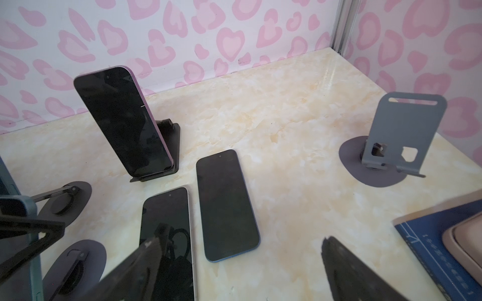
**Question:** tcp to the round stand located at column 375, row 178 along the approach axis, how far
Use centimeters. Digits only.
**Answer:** 13.2

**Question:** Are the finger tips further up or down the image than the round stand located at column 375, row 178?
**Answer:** down

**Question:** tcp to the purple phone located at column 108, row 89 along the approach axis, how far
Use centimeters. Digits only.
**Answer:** 16.1

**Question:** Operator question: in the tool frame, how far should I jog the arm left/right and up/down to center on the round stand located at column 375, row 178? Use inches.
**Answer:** right 7.6, down 2.0

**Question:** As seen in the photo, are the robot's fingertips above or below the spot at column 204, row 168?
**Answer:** below

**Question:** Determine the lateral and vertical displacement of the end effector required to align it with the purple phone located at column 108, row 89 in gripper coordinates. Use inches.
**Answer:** left 6.4, up 2.2

